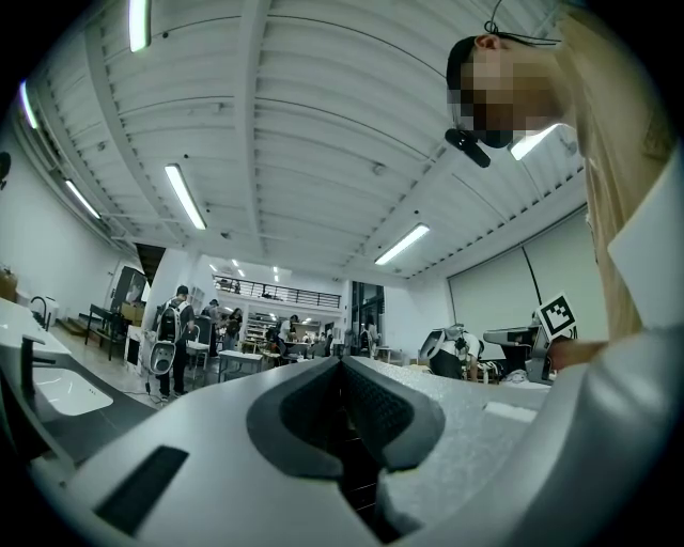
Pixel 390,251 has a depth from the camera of 2.45 metres.
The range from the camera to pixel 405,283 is 4.36 metres.
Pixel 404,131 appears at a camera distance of 1.14 metres.
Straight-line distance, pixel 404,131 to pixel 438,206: 1.17 metres.
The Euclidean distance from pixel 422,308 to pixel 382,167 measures 3.39 metres.
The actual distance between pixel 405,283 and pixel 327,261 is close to 2.31 metres.
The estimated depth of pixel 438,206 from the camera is 1.94 metres.
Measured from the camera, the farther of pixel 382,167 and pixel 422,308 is pixel 422,308.
